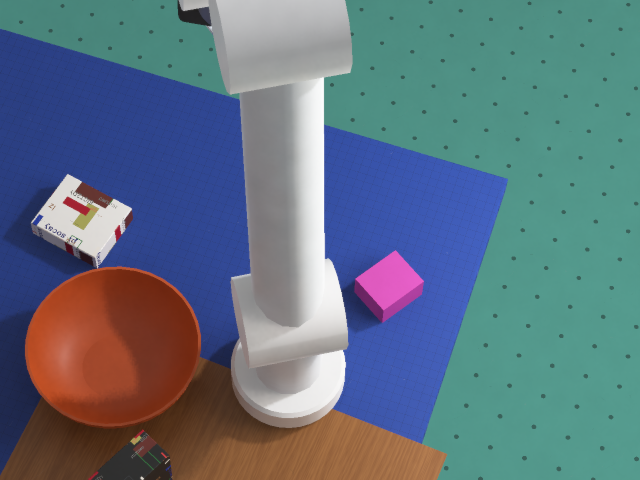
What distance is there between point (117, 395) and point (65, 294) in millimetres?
121

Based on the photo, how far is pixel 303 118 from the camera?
159.6 cm

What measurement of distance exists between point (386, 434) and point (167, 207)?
36.4 centimetres

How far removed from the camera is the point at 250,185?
1692 mm

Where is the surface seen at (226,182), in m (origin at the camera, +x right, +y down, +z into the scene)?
(-0.106, -0.065, 2.154)

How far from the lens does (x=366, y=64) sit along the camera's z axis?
10.827ft

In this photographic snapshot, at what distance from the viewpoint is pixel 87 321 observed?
6.741ft

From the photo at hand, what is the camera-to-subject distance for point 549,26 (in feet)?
10.976

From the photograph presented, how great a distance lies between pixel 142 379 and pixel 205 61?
52.87 inches

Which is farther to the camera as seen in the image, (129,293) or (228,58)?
(129,293)

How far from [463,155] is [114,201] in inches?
47.60

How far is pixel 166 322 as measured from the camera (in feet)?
6.717

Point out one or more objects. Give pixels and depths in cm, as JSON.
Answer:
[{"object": "bowl", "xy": [113, 347], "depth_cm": 205.0}]

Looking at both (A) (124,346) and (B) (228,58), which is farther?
(A) (124,346)

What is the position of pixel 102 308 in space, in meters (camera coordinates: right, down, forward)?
(-0.235, 0.074, 2.057)

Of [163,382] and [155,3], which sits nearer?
[163,382]

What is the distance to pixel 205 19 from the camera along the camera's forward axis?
185.0 centimetres

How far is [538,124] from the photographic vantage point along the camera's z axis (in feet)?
10.665
